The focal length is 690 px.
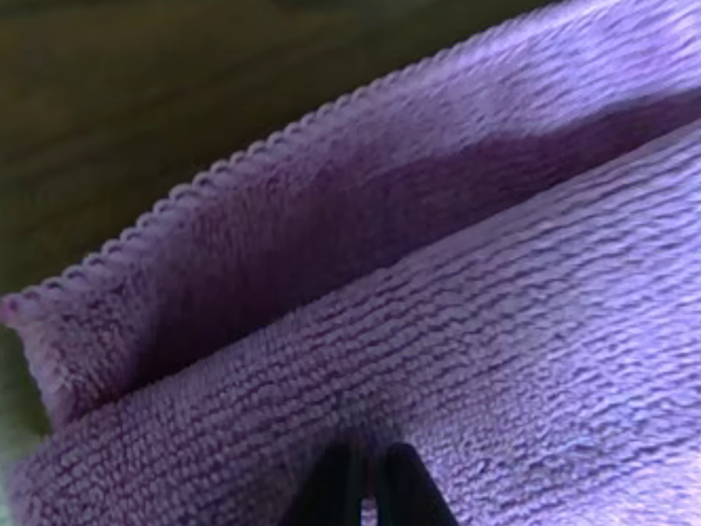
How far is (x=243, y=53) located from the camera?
0.344 feet

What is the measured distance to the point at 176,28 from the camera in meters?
0.10

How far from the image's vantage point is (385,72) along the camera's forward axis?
109 millimetres

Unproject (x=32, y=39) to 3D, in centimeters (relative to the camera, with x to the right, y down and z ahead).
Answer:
(-4.6, -3.3, 9.9)

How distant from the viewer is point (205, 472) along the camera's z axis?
0.295 feet

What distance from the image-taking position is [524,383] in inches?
3.80

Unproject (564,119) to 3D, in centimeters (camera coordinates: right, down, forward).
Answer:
(3.4, -2.3, 10.6)

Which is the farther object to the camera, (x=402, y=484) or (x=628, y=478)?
(x=628, y=478)

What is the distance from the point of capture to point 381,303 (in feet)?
0.31

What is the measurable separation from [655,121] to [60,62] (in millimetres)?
93

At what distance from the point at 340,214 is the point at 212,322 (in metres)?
0.02

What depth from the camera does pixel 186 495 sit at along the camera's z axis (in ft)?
0.29

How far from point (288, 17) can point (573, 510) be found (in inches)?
3.38

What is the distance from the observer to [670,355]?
0.10m

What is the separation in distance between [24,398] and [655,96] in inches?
4.37

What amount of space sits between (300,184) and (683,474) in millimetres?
73

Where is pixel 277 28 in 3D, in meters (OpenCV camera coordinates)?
(-0.011, -0.036, 0.105)

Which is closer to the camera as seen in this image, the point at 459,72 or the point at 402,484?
the point at 402,484

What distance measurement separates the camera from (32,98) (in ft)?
0.33

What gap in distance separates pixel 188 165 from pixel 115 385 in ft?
0.11
